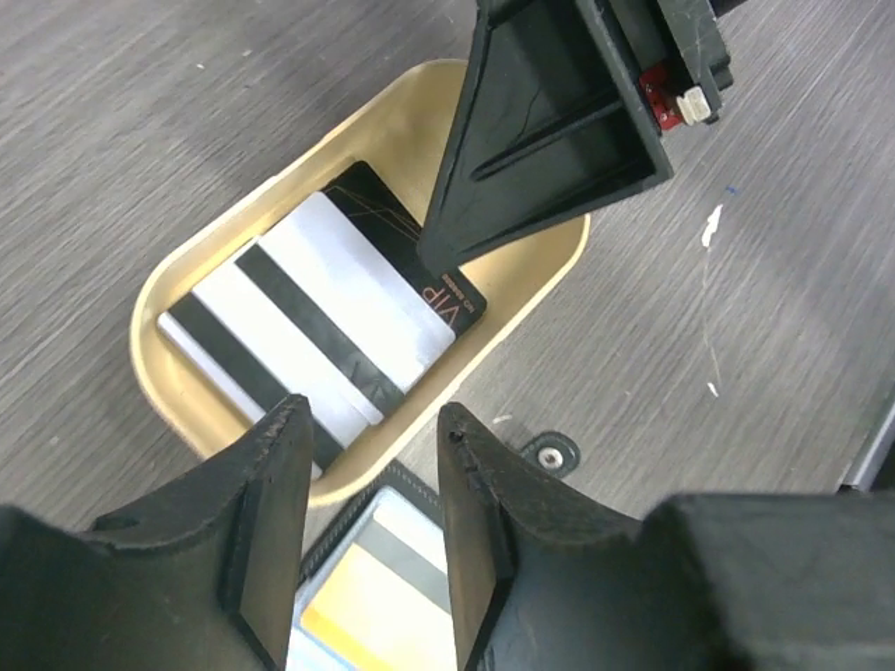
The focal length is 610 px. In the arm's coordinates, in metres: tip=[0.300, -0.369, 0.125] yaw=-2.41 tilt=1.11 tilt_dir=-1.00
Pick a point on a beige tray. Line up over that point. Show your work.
Beige tray: pixel (392, 136)
Where the gripper would land: (300, 435)
Offset right in the image ≈ 0.033 m
Offset up in the image ≈ 0.129 m
Image right, in the arm's axes = (cos(yaw), sin(yaw)) = (cos(-2.41), sin(-2.41)) = (-0.744, -0.668)
Image up, in the arm's axes = (-sin(yaw), cos(yaw)) = (0.668, -0.744)
Move = offset right × image right + offset up × image up = 0.033 × (-0.744, -0.668) + 0.129 × (0.668, -0.744) = (0.062, -0.118) m
New position = tip + move = (0.300, -0.369) + (0.062, -0.118) = (0.362, -0.487) m
Distance to move = √(0.062² + (-0.118)²) = 0.133 m
Lined up to begin with (within 0.02 m)? 0.133 ≥ 0.02, so no
